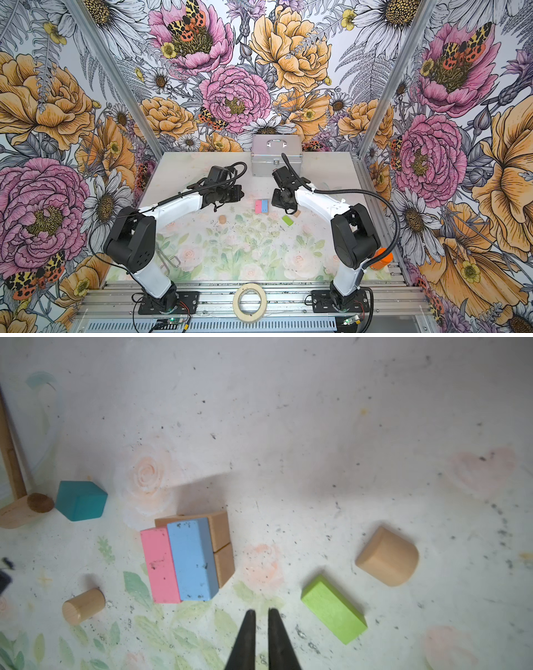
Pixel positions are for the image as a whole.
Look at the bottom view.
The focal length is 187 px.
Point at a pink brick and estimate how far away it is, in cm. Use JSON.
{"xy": [160, 564], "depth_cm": 15.4}
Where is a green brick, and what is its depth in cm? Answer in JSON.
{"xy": [333, 609], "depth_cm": 15.3}
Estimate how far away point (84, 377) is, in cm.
20.6
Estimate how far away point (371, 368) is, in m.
0.14
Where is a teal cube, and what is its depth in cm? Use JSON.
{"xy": [81, 501], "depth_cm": 19.6}
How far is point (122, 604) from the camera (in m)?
0.24
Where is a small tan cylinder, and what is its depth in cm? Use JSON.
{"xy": [83, 606], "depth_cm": 22.2}
